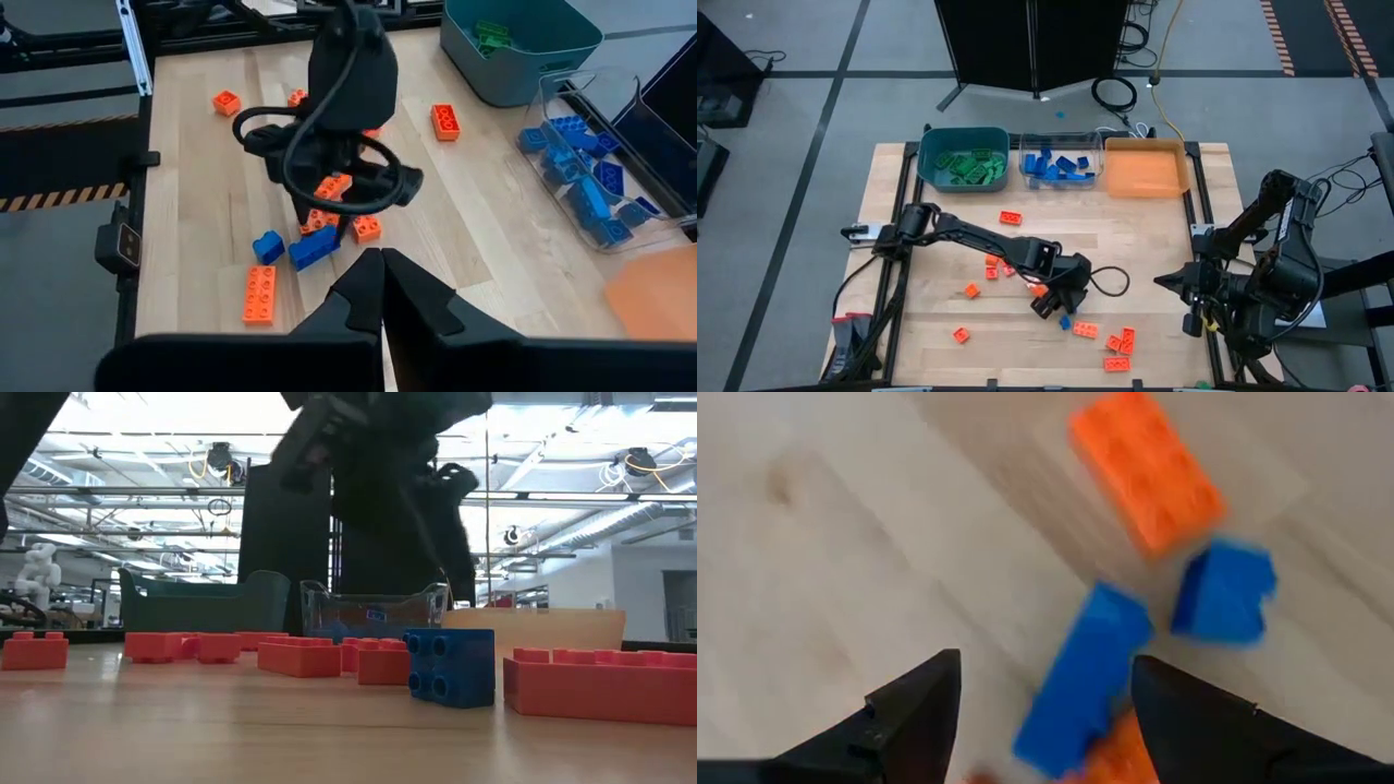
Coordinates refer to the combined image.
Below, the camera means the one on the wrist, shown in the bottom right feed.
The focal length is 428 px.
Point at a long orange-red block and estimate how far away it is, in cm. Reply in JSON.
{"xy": [1146, 466], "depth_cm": 15.6}
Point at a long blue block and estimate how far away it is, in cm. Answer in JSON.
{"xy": [1080, 679], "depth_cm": 13.7}
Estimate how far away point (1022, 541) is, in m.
0.18
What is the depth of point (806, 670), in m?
0.18
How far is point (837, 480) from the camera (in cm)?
19.1
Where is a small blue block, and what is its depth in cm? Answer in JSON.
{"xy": [1226, 595], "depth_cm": 13.5}
